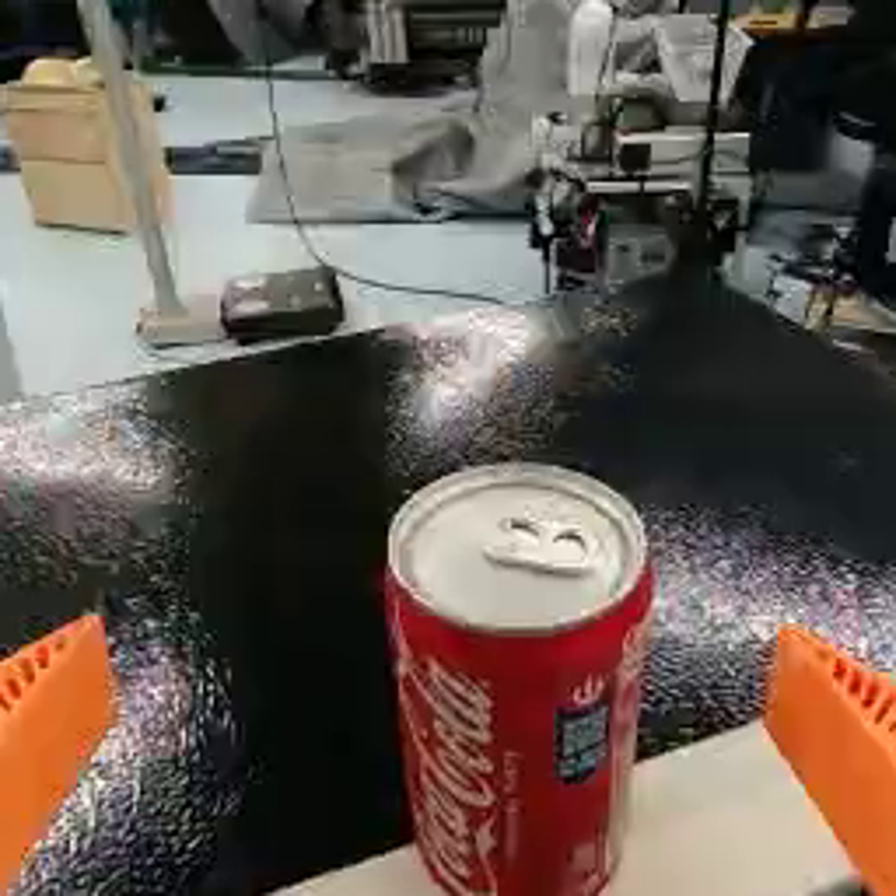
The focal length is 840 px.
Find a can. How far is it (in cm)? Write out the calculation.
Location: (519, 586)
Endpoints: (397, 691), (638, 691)
Span in the image = 638 − 397 = 241 px
Physical span ≈ 5.1 cm
Distance = focal length × physical span ÷ span in the image = 840 × 5.1 ÷ 241 = 17.8 cm
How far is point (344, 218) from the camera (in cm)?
337.6
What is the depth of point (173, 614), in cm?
31.9
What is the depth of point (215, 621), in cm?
31.5
